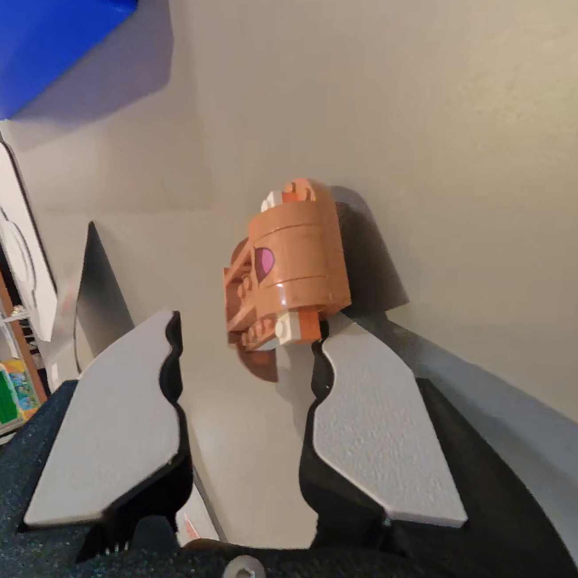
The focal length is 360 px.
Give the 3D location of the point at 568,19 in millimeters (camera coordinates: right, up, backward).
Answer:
(58, 55, -92)

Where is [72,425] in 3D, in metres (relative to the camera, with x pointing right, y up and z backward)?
(-0.048, -0.030, -0.070)

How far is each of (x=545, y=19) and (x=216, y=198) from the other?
123mm

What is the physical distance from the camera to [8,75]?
224mm

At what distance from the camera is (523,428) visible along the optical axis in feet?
0.361

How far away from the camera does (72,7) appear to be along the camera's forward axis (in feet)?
0.527

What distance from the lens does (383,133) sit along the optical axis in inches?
4.74

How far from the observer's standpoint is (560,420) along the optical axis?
10.4 centimetres

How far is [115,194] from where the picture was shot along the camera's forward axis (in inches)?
9.32

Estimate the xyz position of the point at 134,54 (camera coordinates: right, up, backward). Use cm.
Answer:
(-8.1, 11.6, -19.1)

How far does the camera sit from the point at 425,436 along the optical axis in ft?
0.250

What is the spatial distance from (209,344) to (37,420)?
0.137 metres

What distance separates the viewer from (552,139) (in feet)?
0.318

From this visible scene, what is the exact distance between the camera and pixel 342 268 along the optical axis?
11.0 centimetres

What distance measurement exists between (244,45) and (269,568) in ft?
0.541
